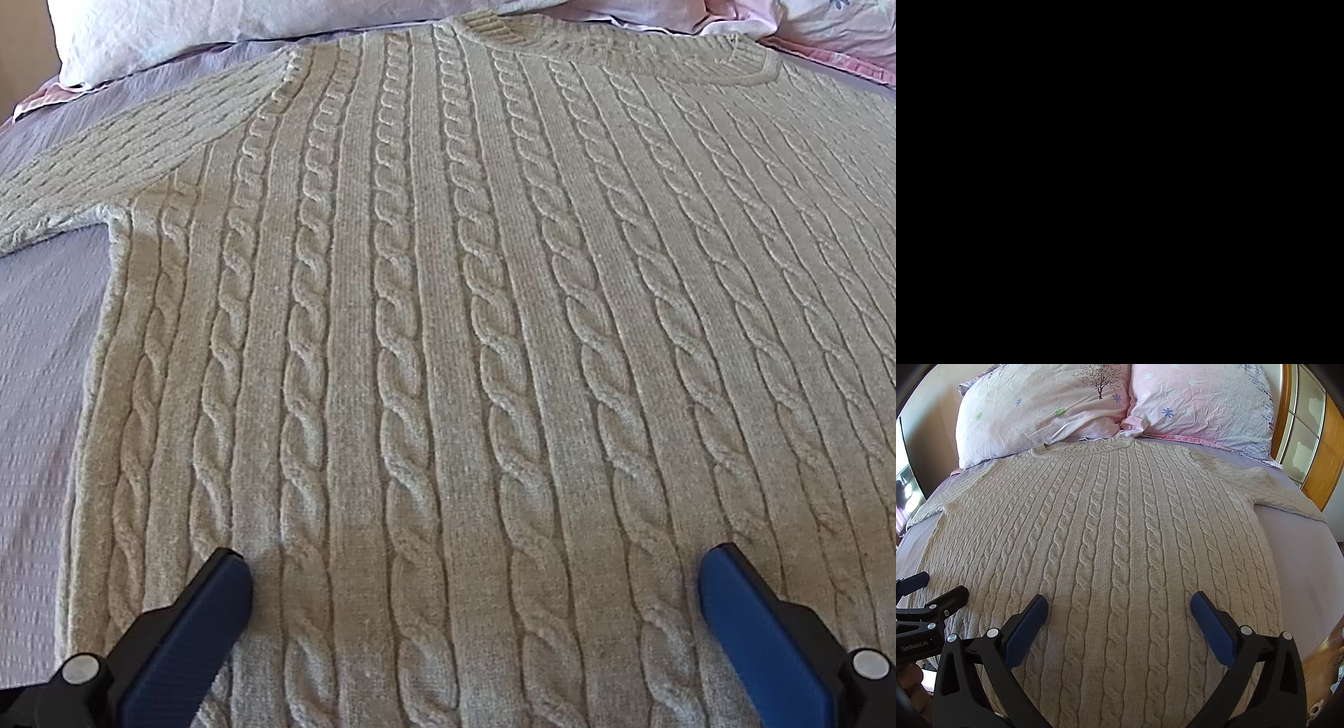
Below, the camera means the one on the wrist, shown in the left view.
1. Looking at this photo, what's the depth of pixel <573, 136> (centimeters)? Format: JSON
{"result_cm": 21.6}
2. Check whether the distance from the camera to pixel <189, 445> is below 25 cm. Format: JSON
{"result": true}
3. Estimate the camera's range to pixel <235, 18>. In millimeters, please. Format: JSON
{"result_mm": 292}
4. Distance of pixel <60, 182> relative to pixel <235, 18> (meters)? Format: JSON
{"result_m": 0.162}
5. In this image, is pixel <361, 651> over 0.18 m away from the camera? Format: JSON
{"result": false}
